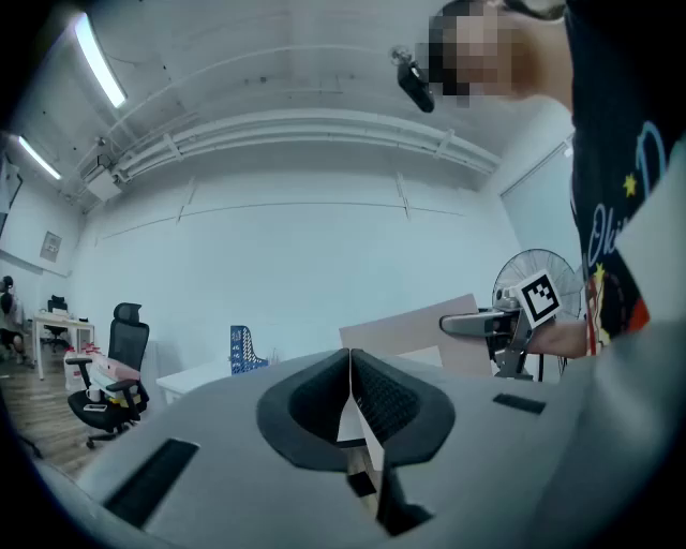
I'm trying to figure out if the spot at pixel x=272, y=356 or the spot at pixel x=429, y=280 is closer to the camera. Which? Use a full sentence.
Weighing the spot at pixel x=272, y=356 against the spot at pixel x=429, y=280 for camera distance, the nearer is the spot at pixel x=272, y=356.

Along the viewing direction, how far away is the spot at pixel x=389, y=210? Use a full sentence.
From the viewpoint of this photo, the spot at pixel x=389, y=210 is 1.49 m away.

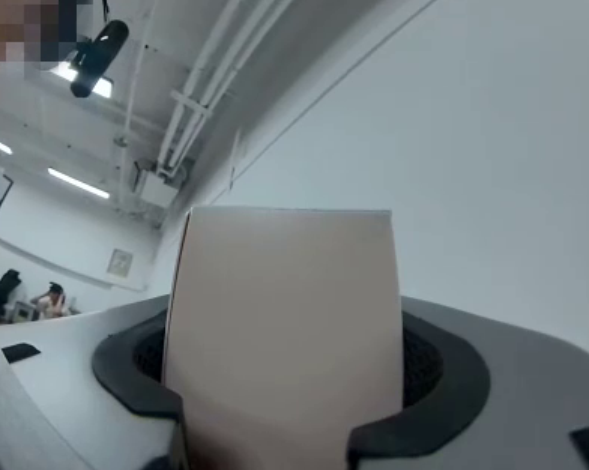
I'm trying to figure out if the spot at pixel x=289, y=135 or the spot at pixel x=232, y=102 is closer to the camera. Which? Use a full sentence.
Weighing the spot at pixel x=289, y=135 against the spot at pixel x=232, y=102 for camera distance, the nearer is the spot at pixel x=289, y=135.

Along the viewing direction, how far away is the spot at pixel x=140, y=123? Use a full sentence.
From the viewpoint of this photo, the spot at pixel x=140, y=123 is 2.51 m away.

